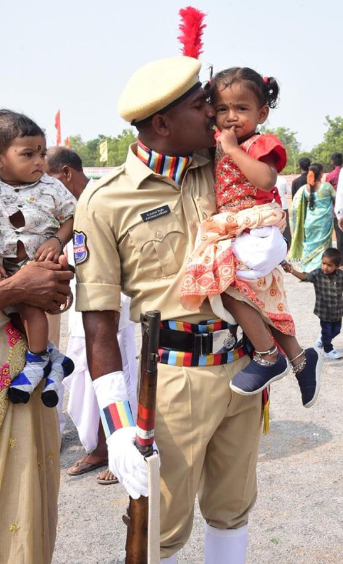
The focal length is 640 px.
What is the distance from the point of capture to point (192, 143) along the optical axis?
7.16ft

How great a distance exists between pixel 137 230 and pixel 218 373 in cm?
56

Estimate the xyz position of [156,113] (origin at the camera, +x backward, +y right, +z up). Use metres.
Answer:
(-2.15, -0.05, 0.57)

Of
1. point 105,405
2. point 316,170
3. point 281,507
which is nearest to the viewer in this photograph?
point 105,405

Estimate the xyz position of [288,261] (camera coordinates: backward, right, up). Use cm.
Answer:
(-1148, 212, 38)

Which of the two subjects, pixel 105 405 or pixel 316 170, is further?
pixel 316 170

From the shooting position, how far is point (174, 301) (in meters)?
2.14

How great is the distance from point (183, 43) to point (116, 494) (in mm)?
2617

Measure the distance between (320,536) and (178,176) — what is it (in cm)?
213

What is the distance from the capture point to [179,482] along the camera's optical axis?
2139 millimetres

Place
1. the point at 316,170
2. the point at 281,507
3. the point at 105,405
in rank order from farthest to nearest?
the point at 316,170
the point at 281,507
the point at 105,405

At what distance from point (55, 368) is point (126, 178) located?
728mm

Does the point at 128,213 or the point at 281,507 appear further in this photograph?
the point at 281,507

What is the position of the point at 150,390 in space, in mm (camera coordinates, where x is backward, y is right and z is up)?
(-1830, -60, -313)

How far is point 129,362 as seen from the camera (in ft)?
13.8

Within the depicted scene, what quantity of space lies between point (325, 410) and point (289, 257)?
7.04 m

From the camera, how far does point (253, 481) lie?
7.78 ft

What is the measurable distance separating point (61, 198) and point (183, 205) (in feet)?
1.64

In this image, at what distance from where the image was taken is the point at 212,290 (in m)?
2.04

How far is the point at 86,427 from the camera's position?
4074mm

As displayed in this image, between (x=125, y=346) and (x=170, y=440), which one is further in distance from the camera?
(x=125, y=346)

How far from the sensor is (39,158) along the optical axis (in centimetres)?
229

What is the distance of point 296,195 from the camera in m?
10.2
